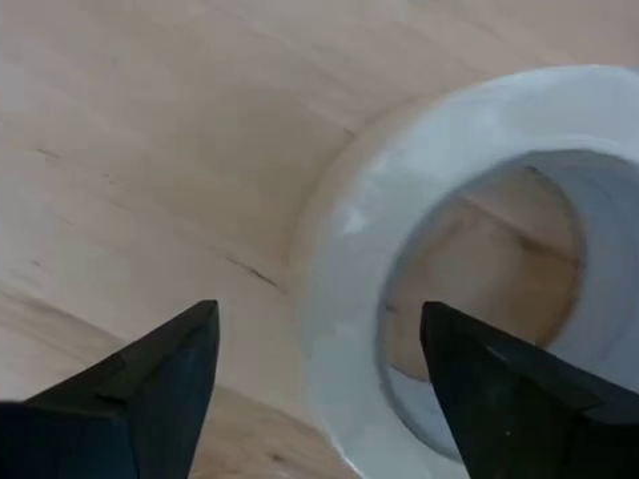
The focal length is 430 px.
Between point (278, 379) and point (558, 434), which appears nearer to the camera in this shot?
point (558, 434)

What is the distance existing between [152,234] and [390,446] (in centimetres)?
8.7

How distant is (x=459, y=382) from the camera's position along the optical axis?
0.292ft

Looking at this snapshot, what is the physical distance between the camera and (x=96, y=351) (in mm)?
128

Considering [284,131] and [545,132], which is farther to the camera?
[284,131]

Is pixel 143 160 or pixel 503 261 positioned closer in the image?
pixel 143 160

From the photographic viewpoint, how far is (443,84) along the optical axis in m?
0.127

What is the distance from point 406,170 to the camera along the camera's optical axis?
0.093 meters

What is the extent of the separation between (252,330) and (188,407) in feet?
0.187

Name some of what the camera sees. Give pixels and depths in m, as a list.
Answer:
- white tape roll (507, 253): 0.142 m

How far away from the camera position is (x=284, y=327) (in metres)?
0.136

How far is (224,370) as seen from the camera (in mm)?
136

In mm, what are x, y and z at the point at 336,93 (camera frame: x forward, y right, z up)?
(123, 4, 41)

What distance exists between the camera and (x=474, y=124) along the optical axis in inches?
3.65

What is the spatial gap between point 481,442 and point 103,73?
0.125 m

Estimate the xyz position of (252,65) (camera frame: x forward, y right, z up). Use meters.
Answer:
(0.118, -0.019, 0.048)

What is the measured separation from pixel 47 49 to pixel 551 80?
0.123 metres

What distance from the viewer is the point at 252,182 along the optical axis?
0.125 m
